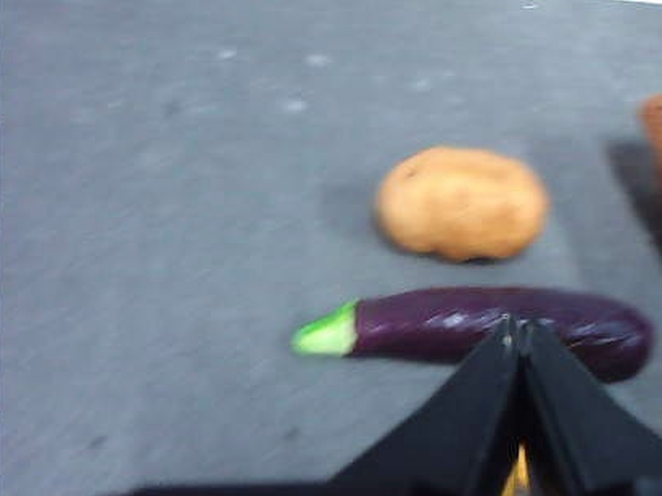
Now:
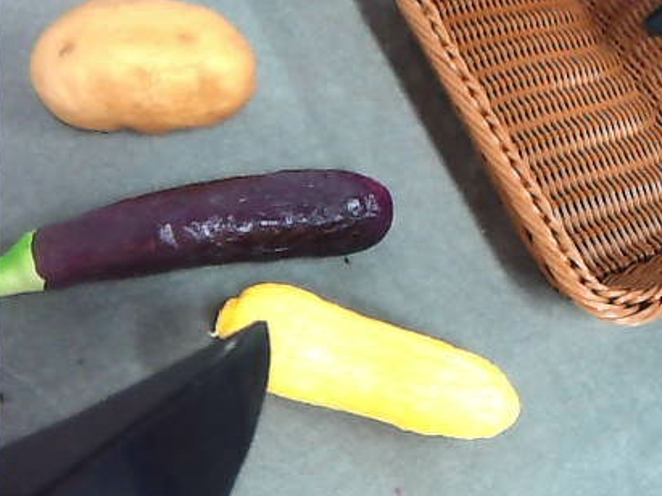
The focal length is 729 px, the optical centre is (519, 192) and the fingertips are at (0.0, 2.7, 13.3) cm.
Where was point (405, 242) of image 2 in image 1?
[659, 389]
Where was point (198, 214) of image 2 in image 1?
[485, 306]
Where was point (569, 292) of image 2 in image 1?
out of view
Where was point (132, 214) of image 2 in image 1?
[432, 299]
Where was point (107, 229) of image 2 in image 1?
[410, 307]
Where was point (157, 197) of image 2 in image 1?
[453, 291]
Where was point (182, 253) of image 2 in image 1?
[467, 337]
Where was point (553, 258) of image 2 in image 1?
out of view
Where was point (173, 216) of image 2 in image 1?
[464, 305]
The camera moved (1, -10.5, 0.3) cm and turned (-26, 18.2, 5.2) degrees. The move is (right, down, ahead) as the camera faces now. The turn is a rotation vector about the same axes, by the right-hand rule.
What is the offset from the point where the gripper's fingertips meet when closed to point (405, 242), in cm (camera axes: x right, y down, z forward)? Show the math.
Same point in image 1: (659, 389)
Lens distortion: small
Corrected for the turn = (659, 389) rotated by (26, -18.2, -5.2) degrees = (423, 47)
Shift in y = 47 - 242 = -195 px
Pixels from centre = 47 - 192 = -145 px
Depth = (focal length * move down - pixels from centre * move ahead) / shift = (729 * (-10.5) - (-145) * 0.3) / (-195) = (-7654.5 - (-43.5)) / (-195) = -7611 / (-195) = 39.0 cm
Right of the camera = (x - centre x) * depth / focal length = (405 - 519) * 39.0 / 729 = -6.1 cm
Down from the camera = (y - centre y) * depth / focal length = (242 - 192) * 39.0 / 729 = 2.7 cm
Offset = (right, down, depth) - fingertips = (-6.1, 2.7, 39.0) - (0.0, 2.7, 13.3) = (-6.1, 0.0, 25.7) cm
Between the fingers? no
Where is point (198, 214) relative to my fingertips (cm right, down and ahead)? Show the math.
Same point in image 1: (485, 306)
Lens distortion: small
Corrected for the turn = (485, 306) rotated by (26, -18.2, -5.2) degrees = (227, -24)
Shift in y = -24 - 214 = -238 px
Pixels from centre = -24 - 192 = -216 px
Depth = (focal length * move down - pixels from centre * move ahead) / shift = (729 * (-10.5) - (-216) * 0.3) / (-238) = (-7654.5 - (-64.8)) / (-238) = -7589.7 / (-238) = 31.9 cm
Right of the camera ~ -13.9 cm
Down from the camera ~ 1.0 cm
Offset = (right, down, depth) - fingertips = (-13.9, 1.0, 31.9) - (0.0, 2.7, 13.3) = (-13.9, -1.7, 18.6) cm
Between the fingers? no
